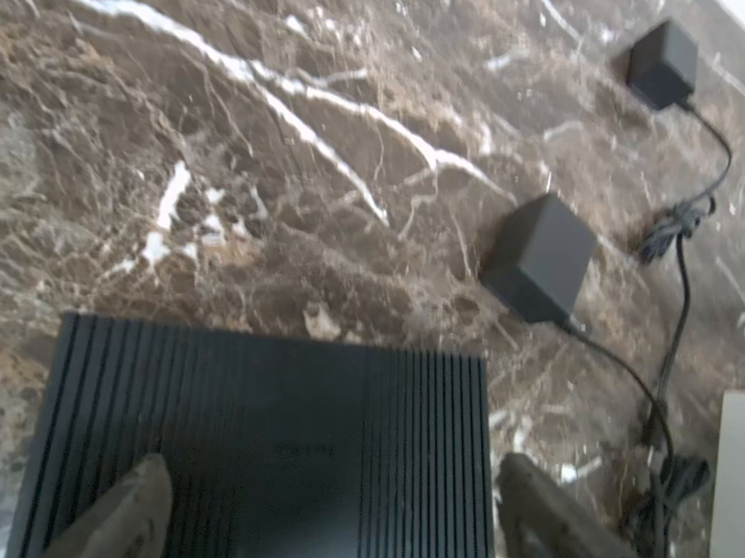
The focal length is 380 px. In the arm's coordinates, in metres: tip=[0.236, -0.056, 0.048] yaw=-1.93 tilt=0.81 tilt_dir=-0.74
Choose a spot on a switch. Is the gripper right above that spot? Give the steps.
Switch: at (264, 423)
Spot straight below the gripper: (305, 466)
Gap right in the picture ≈ -0.013 m
Gap up in the picture ≈ 0.012 m
Picture right, in the arm's axes = (cos(yaw), sin(yaw)) = (cos(-1.93), sin(-1.93)) = (-0.352, -0.936)
Picture up, in the arm's axes = (-sin(yaw), cos(yaw)) = (0.936, -0.352)
Move = gap right × picture right + gap up × picture up = -0.013 × (-0.352, -0.936) + 0.012 × (0.936, -0.352) = (0.016, 0.008) m
Goal = tip + move = (0.236, -0.056) + (0.016, 0.008) = (0.252, -0.048) m
Distance to move = √(0.016² + 0.008²) = 0.018 m
Lined up (within 0.02 m)? 0.018 < 0.02, so yes
